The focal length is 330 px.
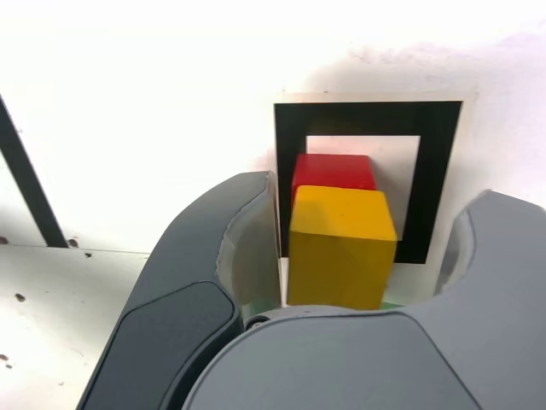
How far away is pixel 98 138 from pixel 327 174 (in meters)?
0.15

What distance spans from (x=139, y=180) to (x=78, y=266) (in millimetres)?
111

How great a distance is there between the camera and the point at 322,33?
0.16 m

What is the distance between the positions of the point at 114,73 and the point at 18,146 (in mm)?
95

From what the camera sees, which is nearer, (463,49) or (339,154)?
(463,49)

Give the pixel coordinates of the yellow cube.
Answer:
[341, 248]

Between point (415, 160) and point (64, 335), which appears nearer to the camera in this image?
point (415, 160)

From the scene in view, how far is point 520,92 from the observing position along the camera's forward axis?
0.536ft

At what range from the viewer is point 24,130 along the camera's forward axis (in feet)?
0.70

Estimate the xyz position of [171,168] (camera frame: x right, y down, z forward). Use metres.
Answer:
(-0.064, -0.024, 0.213)

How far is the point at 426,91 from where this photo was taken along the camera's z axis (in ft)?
0.56

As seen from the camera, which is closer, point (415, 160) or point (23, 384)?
point (415, 160)

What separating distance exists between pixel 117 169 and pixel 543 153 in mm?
250

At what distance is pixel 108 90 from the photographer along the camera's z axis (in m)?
0.19

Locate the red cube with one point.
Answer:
[333,171]

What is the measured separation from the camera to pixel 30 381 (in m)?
0.38

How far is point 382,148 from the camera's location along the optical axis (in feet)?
0.61

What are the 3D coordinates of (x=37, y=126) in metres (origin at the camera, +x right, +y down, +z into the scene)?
(-0.150, -0.051, 0.212)

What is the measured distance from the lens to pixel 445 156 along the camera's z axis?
0.18 m
